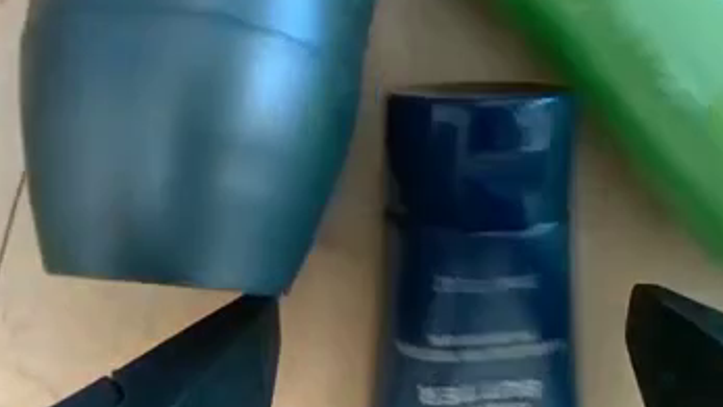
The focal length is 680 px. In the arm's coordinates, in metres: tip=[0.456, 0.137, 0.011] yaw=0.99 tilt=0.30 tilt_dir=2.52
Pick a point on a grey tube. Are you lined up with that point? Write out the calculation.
Grey tube: at (203, 67)
Spot straight below the gripper: (472, 328)
Offset right in the image ≈ -0.035 m
Offset up in the image ≈ 0.037 m
Image right, in the arm's axes = (cos(yaw), sin(yaw)) = (cos(0.99), sin(0.99)) = (0.549, 0.836)
Image up, in the arm's axes = (-sin(yaw), cos(yaw)) = (-0.836, 0.549)
Move = offset right × image right + offset up × image up = -0.035 × (0.549, 0.836) + 0.037 × (-0.836, 0.549) = (-0.050, -0.009) m
Goal = tip + move = (0.456, 0.137) + (-0.050, -0.009) = (0.406, 0.128) m
Length of the move = √((-0.050)² + (-0.009)²) = 0.051 m
Lined up (within 0.02 m)? 0.051 ≥ 0.02, so no
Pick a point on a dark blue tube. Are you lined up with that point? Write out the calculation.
Dark blue tube: at (469, 357)
Spot straight below the gripper: (472, 328)
Offset right in the image ≈ -0.001 m
Offset up in the image ≈ -0.004 m
Image right, in the arm's axes = (cos(yaw), sin(yaw)) = (cos(0.99), sin(0.99)) = (0.549, 0.836)
Image up, in the arm's axes = (-sin(yaw), cos(yaw)) = (-0.836, 0.549)
Move = offset right × image right + offset up × image up = -0.001 × (0.549, 0.836) + (-0.004) × (-0.836, 0.549) = (0.003, -0.003) m
Goal = tip + move = (0.456, 0.137) + (0.003, -0.003) = (0.459, 0.134) m
Length of the move = √(0.003² + (-0.003)²) = 0.004 m
Lined up (within 0.02 m)? 0.004 < 0.02, so yes
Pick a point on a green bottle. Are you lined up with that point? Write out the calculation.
Green bottle: at (682, 67)
Spot straight below the gripper: (472, 328)
Offset right in the image ≈ 0.029 m
Offset up in the image ≈ 0.039 m
Image right, in the arm's axes = (cos(yaw), sin(yaw)) = (cos(0.99), sin(0.99)) = (0.549, 0.836)
Image up, in the arm's axes = (-sin(yaw), cos(yaw)) = (-0.836, 0.549)
Move = offset right × image right + offset up × image up = 0.029 × (0.549, 0.836) + 0.039 × (-0.836, 0.549) = (-0.017, 0.046) m
Goal = tip + move = (0.456, 0.137) + (-0.017, 0.046) = (0.439, 0.183) m
Length of the move = √((-0.017)² + 0.046²) = 0.049 m
Lined up (within 0.02 m)? 0.049 ≥ 0.02, so no
